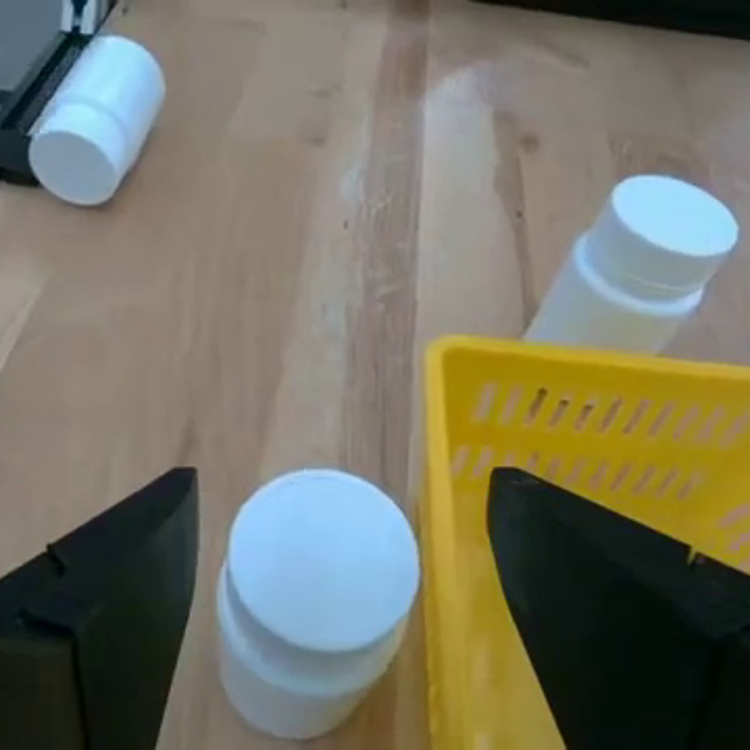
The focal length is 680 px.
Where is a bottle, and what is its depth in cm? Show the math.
Location: (655, 246)
Edges: (576, 242), (693, 310)
Size in pixels = √((693 - 576)² + (310 - 242)²) = 135 px
Real size ≈ 3.9 cm
Distance = focal length × real size / size in pixels = 680 × 3.9 / 135 = 19.6 cm
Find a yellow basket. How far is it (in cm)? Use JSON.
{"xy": [734, 455], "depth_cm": 18.8}
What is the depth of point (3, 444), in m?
0.214
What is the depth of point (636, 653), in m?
0.068
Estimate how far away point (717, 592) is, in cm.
6.4
